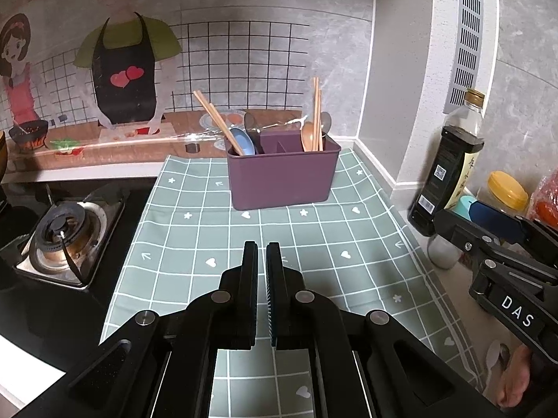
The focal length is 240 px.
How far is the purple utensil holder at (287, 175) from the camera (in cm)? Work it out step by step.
Physical size: about 18.0 cm
Edges: (228, 173), (336, 161)
Size in pixels = sqrt((336 - 228)^2 + (173 - 161)^2) = 109 px
Distance = focal length * physical size / size in pixels = 240 * 18.0 / 109 = 39.6 cm
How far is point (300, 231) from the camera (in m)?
0.378
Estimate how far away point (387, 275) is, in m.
0.299
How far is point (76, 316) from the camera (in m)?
0.217
